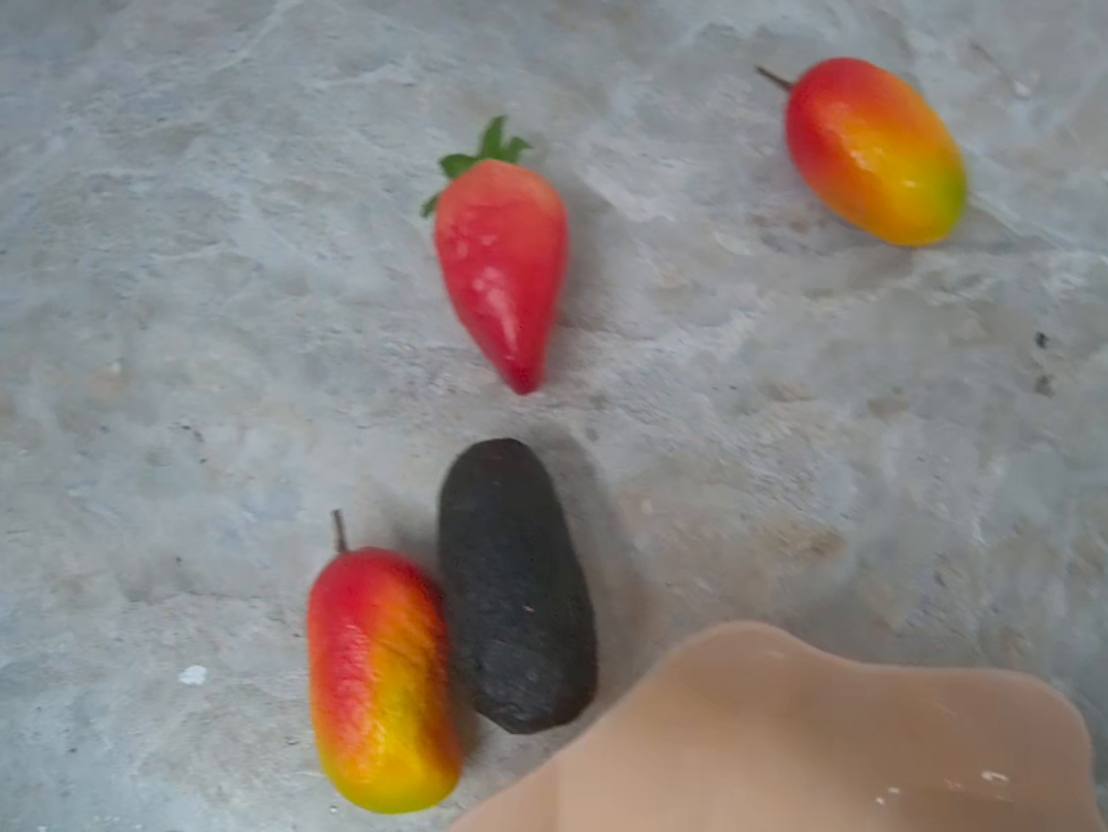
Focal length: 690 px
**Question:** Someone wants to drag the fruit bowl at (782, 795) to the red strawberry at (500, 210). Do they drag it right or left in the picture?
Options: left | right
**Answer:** left

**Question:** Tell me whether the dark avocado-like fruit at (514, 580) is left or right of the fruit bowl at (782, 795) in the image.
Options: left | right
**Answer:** left

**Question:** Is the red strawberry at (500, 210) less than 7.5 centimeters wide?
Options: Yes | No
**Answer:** Yes

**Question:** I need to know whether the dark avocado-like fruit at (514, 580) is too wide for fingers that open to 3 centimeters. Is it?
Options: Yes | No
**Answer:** Yes

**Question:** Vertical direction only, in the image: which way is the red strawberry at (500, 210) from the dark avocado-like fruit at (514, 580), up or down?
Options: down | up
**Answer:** up

